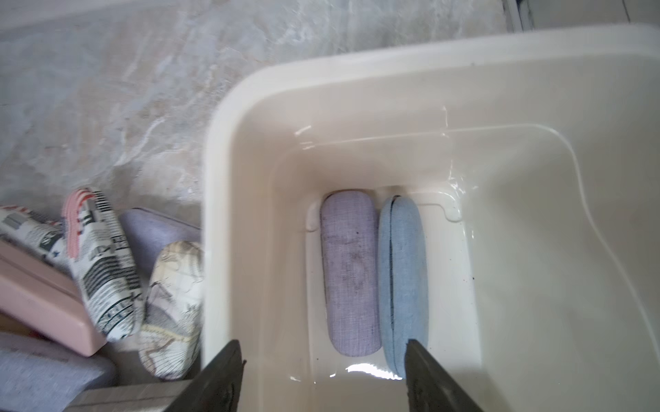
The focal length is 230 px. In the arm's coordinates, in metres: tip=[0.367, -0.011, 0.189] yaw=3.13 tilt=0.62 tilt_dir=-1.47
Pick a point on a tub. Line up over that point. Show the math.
Tub: pixel (210, 228)
Where the gripper would land: (331, 295)
Gap right in the image: about -0.052 m
Gap up in the image: about 0.046 m
Image right, in the arm's axes = (cos(yaw), sin(yaw)) = (cos(3.13), sin(3.13)) = (-1.000, 0.012)
Image up, in the arm's axes = (-sin(yaw), cos(yaw)) = (-0.012, -1.000)
Move = gap right * image right + gap up * image up = -0.052 * (-1.000, 0.012) + 0.046 * (-0.012, -1.000) = (0.051, -0.047) m
Target = tip + move = (0.367, -0.011) + (0.051, -0.047) = (0.418, -0.058) m
Length of the move = sqrt(0.051^2 + (-0.047)^2) = 0.069 m
Already lined up (within 0.02 m)? 0.069 >= 0.02, so no
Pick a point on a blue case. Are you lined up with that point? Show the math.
Blue case: pixel (404, 285)
Where the gripper would land: (331, 295)
Gap right in the image: about 0.067 m
Gap up in the image: about 0.012 m
Image right, in the arm's axes = (cos(yaw), sin(yaw)) = (cos(3.13), sin(3.13)) = (-1.000, 0.012)
Image up, in the arm's axes = (-sin(yaw), cos(yaw)) = (-0.012, -1.000)
Move = gap right * image right + gap up * image up = 0.067 * (-1.000, 0.012) + 0.012 * (-0.012, -1.000) = (-0.067, -0.011) m
Target = tip + move = (0.367, -0.011) + (-0.067, -0.011) = (0.300, -0.022) m
Length of the move = sqrt((-0.067)^2 + (-0.011)^2) = 0.068 m
Lined up (within 0.02 m)? 0.068 >= 0.02, so no
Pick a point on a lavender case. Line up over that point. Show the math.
Lavender case: pixel (348, 274)
Where the gripper would land: (331, 295)
Gap right in the image: about 0.017 m
Gap up in the image: about 0.019 m
Image right, in the arm's axes = (cos(yaw), sin(yaw)) = (cos(3.13), sin(3.13)) = (-1.000, 0.012)
Image up, in the arm's axes = (-sin(yaw), cos(yaw)) = (-0.012, -1.000)
Move = gap right * image right + gap up * image up = 0.017 * (-1.000, 0.012) + 0.019 * (-0.012, -1.000) = (-0.017, -0.019) m
Target = tip + move = (0.367, -0.011) + (-0.017, -0.019) = (0.350, -0.030) m
Length of the move = sqrt((-0.017)^2 + (-0.019)^2) = 0.025 m
Already lined up (within 0.02 m)? 0.025 >= 0.02, so no
